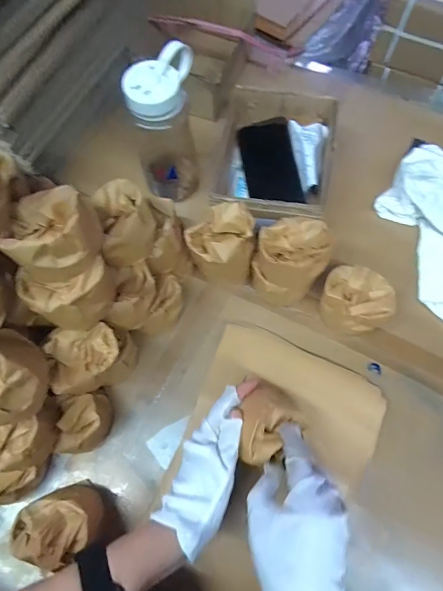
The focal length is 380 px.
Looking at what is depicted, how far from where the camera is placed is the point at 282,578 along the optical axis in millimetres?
288

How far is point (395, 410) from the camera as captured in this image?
18.59 inches

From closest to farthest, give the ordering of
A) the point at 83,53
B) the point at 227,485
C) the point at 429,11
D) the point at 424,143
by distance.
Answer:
the point at 227,485 < the point at 83,53 < the point at 424,143 < the point at 429,11

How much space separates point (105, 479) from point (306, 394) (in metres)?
0.27

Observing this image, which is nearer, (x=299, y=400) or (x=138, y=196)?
(x=138, y=196)

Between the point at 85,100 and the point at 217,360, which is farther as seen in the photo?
the point at 85,100

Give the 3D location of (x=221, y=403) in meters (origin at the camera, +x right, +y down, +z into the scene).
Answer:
(0.000, 0.110, 0.388)

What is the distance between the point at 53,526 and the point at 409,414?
0.42 meters

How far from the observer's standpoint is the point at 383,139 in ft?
2.00

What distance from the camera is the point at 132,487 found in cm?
46.2

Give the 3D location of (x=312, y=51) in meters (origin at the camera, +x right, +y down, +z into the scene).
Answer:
(0.345, -0.928, 1.444)

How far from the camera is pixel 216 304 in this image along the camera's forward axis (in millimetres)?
528

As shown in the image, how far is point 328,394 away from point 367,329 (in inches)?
3.92

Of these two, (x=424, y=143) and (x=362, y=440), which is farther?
(x=424, y=143)

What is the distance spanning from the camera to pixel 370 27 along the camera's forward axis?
174.2cm

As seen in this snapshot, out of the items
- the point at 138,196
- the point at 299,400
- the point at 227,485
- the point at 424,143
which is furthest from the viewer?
the point at 424,143

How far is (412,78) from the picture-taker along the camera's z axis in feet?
4.34

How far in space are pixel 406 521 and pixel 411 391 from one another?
0.15 metres

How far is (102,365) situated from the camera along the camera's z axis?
413 mm

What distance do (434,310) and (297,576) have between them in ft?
1.21

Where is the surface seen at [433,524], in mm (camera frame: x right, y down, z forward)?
(243, 262, 435)

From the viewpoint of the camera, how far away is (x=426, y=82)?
130.8cm

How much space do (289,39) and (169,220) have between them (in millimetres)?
1354
